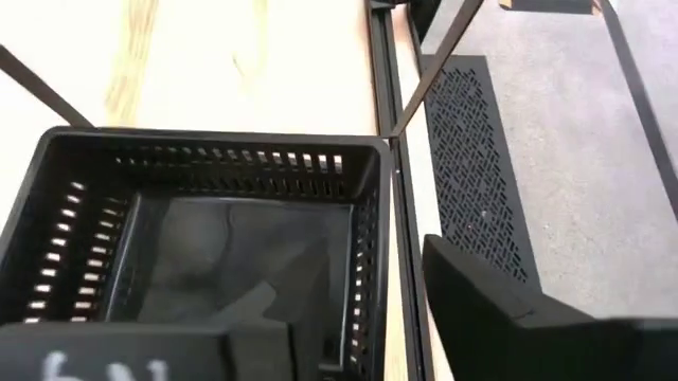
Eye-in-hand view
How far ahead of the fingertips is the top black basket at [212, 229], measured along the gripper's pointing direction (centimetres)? Approximately 8.9 centimetres.
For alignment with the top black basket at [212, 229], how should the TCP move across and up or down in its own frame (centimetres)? In the gripper's frame, pointing the fingers straight at the top black basket at [212, 229] calls for a shift of 8.8 centimetres left and 3.8 centimetres down.
